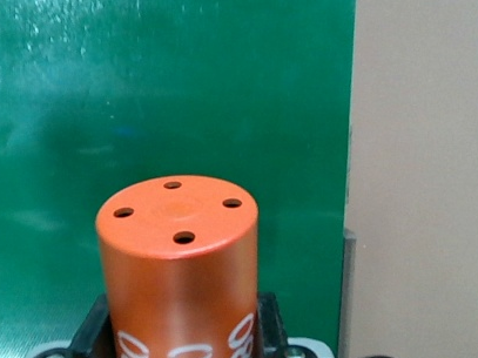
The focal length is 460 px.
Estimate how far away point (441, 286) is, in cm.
27.5
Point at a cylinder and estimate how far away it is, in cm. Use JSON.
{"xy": [177, 235], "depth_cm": 12.0}
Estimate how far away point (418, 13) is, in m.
0.26
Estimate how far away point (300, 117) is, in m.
0.18
